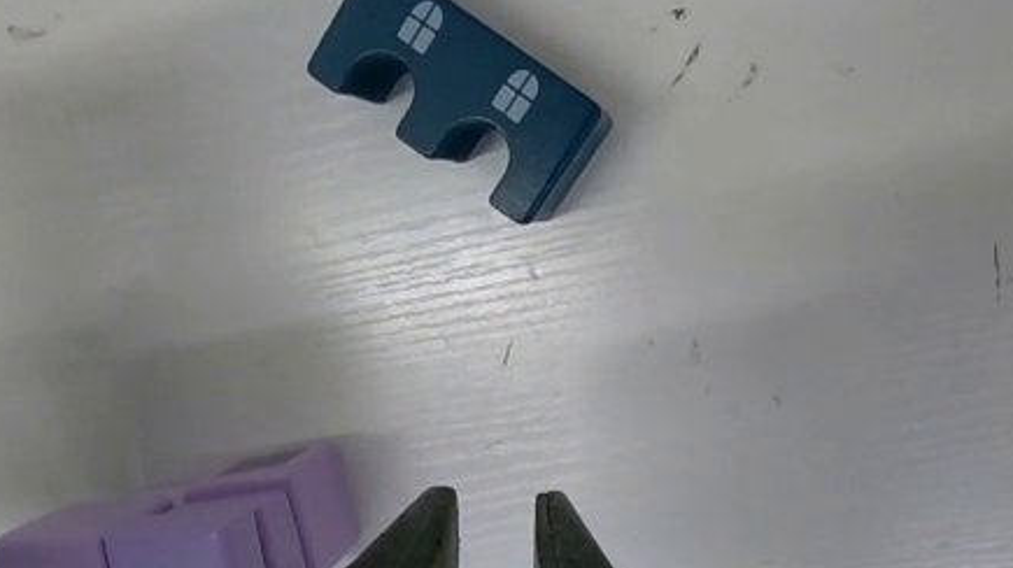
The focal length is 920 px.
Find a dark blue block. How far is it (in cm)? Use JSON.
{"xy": [478, 84], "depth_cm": 19.1}
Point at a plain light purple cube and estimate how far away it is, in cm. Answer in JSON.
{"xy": [308, 471], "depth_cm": 22.9}
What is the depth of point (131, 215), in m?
0.243
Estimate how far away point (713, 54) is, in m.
0.209
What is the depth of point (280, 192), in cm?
23.4
